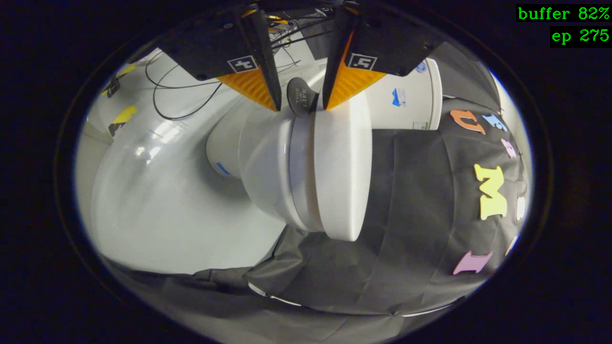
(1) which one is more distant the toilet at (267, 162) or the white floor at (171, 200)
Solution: The white floor sits farther back.
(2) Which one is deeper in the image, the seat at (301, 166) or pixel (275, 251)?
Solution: Pixel (275, 251), it's more distant.
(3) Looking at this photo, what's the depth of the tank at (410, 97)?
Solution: Around 0.359 meters.
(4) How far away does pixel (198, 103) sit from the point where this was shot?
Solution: Somewhere near 0.346 meters.
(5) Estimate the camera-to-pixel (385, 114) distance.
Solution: Maybe 0.470 meters.
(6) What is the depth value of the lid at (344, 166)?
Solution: Somewhere near 0.143 meters.
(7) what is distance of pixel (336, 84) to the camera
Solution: It's about 0.097 meters away.
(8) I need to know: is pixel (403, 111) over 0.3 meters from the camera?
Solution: yes
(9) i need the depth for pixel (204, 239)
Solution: Pixel (204, 239) sits about 0.419 meters away.
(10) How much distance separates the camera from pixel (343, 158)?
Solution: Somewhere near 0.142 meters.
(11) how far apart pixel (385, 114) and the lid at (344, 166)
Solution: That's roughly 0.479 meters.
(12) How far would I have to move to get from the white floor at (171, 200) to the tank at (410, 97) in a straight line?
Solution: Roughly 0.840 meters in a straight line.
